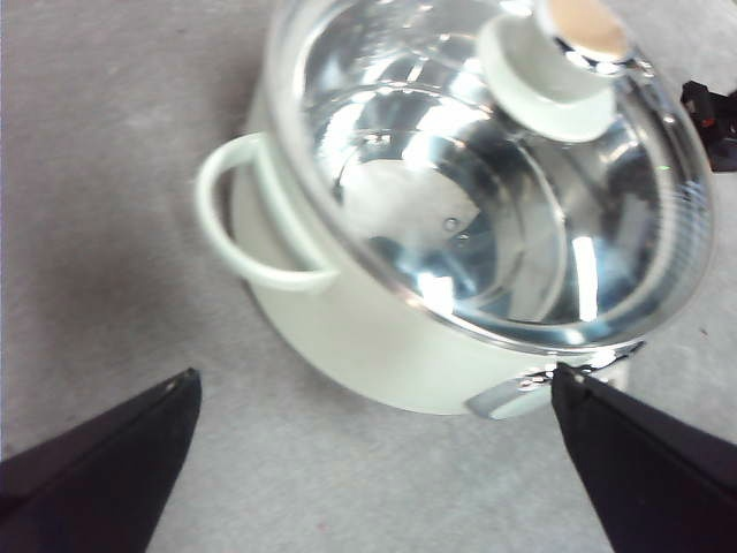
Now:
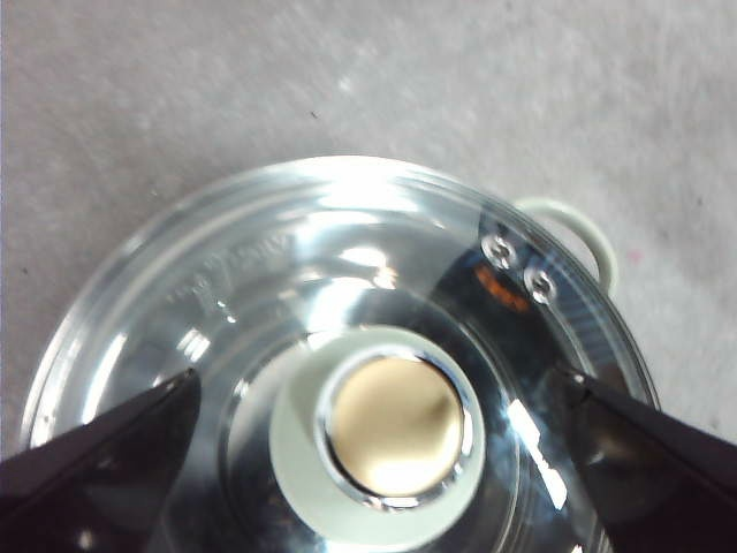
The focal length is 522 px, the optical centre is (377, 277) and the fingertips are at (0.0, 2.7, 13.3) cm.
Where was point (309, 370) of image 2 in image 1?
[513, 22]
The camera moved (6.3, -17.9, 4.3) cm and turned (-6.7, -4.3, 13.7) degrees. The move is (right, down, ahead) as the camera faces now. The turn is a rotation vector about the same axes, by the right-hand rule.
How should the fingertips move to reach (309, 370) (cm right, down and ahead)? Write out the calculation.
Match in image 1: (513, 22)
Lens distortion: small
Corrected for the turn = (513, 22) rotated by (6.7, 4.3, -13.7) degrees = (488, -97)
Parallax in y = -97 - 370 = -467 px
Pixels from centre = -97 - 277 = -374 px
Depth = (focal length × move down - pixels from centre × move ahead) / parallax = (522 × (-17.9) - (-374) × 4.3) / (-467) = (-9343.8 - (-1608.2)) / (-467) = -7735.6 / (-467) = 16.6 cm
Right of the camera = (x - centre x) × depth / focal length = (309 - 377) × 16.6 / 522 = -2.2 cm
Down from the camera = (y - centre y) × depth / focal length = (370 - 277) × 16.6 / 522 = 3.0 cm
Offset = (right, down, depth) - fingertips = (-2.2, 3.0, 16.6) - (0.0, 2.7, 13.3) = (-2.2, 0.3, 3.3) cm
Would closing now pinch that exact spot? no
